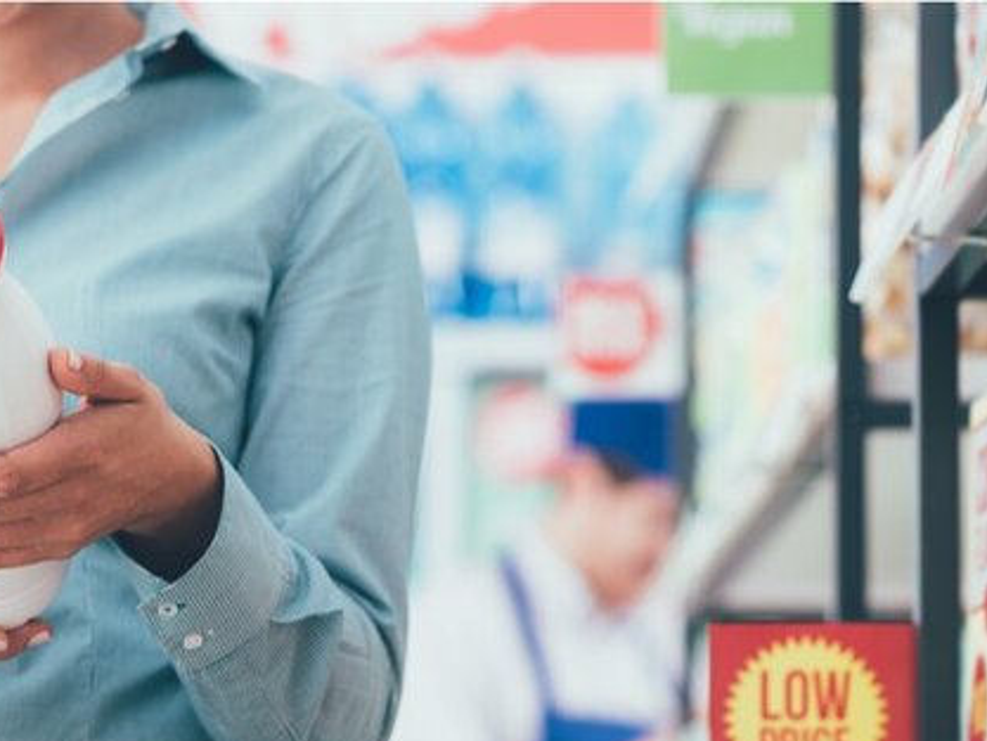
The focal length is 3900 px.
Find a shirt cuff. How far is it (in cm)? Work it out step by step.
Location: (221, 583)
Edges: (171, 659), (266, 512)
Apparent span = sqrt((266 - 171)^2 + (659 - 512)^2) = 175 px
Actual span: about 8.9 cm
Distance from the camera = focal length * actual span / apparent span = 3900 * 8.9 / 175 = 198.3 cm
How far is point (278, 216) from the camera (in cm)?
219.3
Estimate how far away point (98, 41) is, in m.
2.26
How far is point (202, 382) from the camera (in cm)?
214.8
